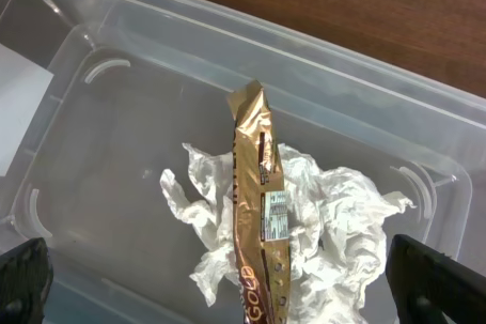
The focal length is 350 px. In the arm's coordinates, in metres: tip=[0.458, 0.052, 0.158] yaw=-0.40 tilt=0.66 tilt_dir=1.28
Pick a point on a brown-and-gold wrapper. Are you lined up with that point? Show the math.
Brown-and-gold wrapper: pixel (260, 207)
Going straight down, the gripper lands at: (236, 227)
Gap right in the picture ≈ 0.015 m
Gap up in the picture ≈ 0.012 m
Picture right, in the arm's axes = (cos(yaw), sin(yaw)) = (cos(-0.40), sin(-0.40)) = (0.921, -0.389)
Picture up, in the arm's axes = (-sin(yaw), cos(yaw)) = (0.389, 0.921)
Move = gap right × picture right + gap up × picture up = 0.015 × (0.921, -0.389) + 0.012 × (0.389, 0.921) = (0.018, 0.005) m
Target = tip + move = (0.458, 0.052) + (0.018, 0.005) = (0.476, 0.057) m
Distance to move = √(0.018² + 0.005²) = 0.019 m
Lined up (within 0.02 m)? 0.019 < 0.02, so yes
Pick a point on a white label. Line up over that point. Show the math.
White label: pixel (277, 232)
Going straight down, the gripper lands at: (236, 227)
Gap right in the picture ≈ 0.025 m
Gap up in the picture ≈ -0.003 m
Picture right, in the arm's axes = (cos(yaw), sin(yaw)) = (cos(-0.40), sin(-0.40)) = (0.921, -0.389)
Picture up, in the arm's axes = (-sin(yaw), cos(yaw)) = (0.389, 0.921)
Move = gap right × picture right + gap up × picture up = 0.025 × (0.921, -0.389) + (-0.003) × (0.389, 0.921) = (0.022, -0.012) m
Target = tip + move = (0.458, 0.052) + (0.022, -0.012) = (0.480, 0.040) m
Distance to move = √(0.022² + (-0.012)²) = 0.025 m
Lined up to begin with (within 0.02 m)? 0.025 ≥ 0.02, so no
